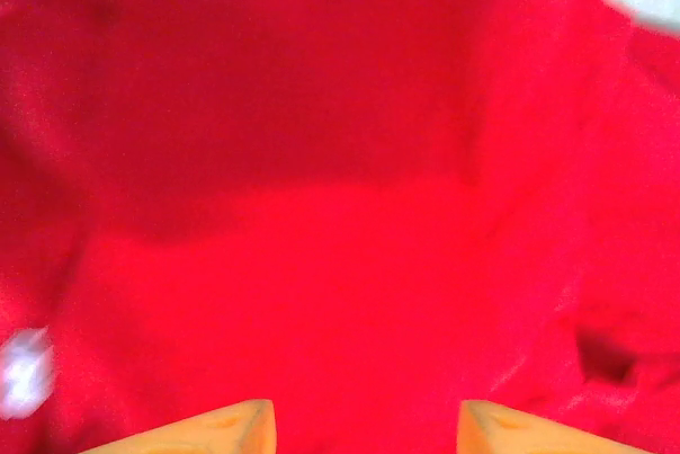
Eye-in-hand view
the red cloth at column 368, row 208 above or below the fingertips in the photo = Above.
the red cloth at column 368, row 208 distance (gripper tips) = 74 millimeters.
